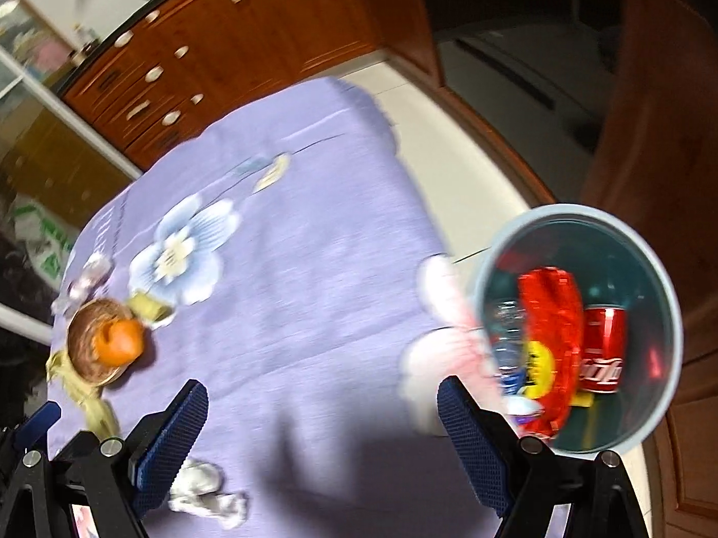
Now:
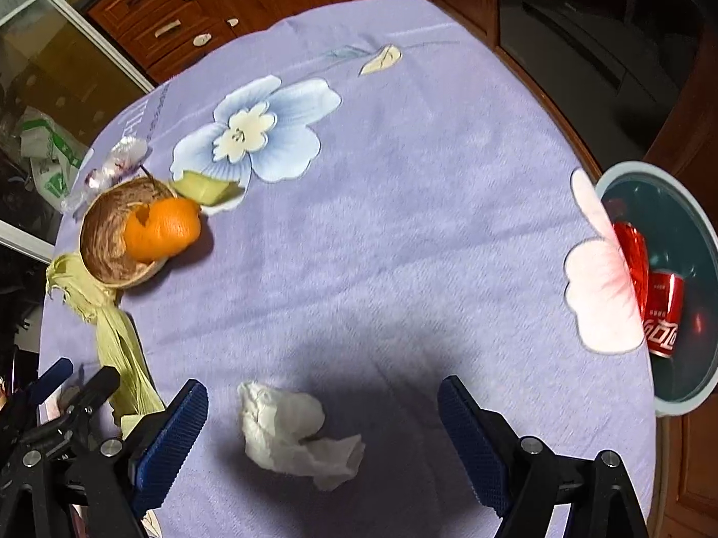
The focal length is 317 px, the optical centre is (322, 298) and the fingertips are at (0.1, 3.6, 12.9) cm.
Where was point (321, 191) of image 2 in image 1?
[219, 312]
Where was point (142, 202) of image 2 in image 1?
[107, 317]
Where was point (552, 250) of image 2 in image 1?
[390, 348]
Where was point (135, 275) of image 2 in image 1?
[109, 375]
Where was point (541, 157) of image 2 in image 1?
[390, 255]
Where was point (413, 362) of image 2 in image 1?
[276, 444]
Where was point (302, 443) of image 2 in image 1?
[200, 497]
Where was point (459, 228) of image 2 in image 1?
[312, 338]
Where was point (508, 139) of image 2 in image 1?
[363, 243]
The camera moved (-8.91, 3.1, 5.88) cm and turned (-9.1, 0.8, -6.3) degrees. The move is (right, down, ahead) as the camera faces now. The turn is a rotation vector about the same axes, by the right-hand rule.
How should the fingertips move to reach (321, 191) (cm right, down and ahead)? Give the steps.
Same point in image 1: (219, 312)
Lens distortion: small
Without the rotation = (219, 312) rotated by (9.1, -0.8, 6.3) degrees = (215, 250)
Parallax in x = 215 - 321 = -106 px
Pixels from centre = 215 - 322 = -107 px
Depth = (focal length * move right - pixels from centre * move ahead) / parallax = (317 * (-8.91) - (-107) * 5.88) / (-106) = (-2824.47 - (-629.16)) / (-106) = -2195.31 / (-106) = 20.7 cm
Right of the camera ~ -0.1 cm
Down from the camera ~ -7.3 cm
From the fingertips = (right, down, depth) - fingertips = (-0.1, -7.3, 20.7) - (0.1, 3.6, 12.9) = (-0.2, -10.9, 7.8) cm
Between the fingers? no
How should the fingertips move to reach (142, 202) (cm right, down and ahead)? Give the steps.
Same point in image 1: (107, 317)
Lens distortion: too large to triangulate
Depth by eye ~ 24.4 cm
Right of the camera ~ -16.4 cm
Down from the camera ~ -8.7 cm
From the fingertips = (right, down, depth) - fingertips = (-16.4, -8.7, 24.4) - (0.1, 3.6, 12.9) = (-16.5, -12.3, 11.5) cm
Between the fingers? no
